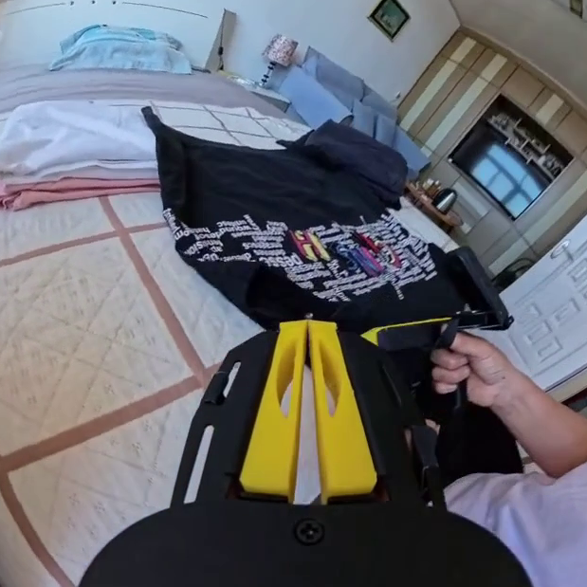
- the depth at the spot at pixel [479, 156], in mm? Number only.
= 2716
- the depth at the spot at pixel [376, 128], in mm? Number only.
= 2644
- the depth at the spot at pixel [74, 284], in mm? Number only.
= 184
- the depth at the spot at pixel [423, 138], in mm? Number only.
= 3075
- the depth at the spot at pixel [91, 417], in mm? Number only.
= 132
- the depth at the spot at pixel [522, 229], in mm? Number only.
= 2557
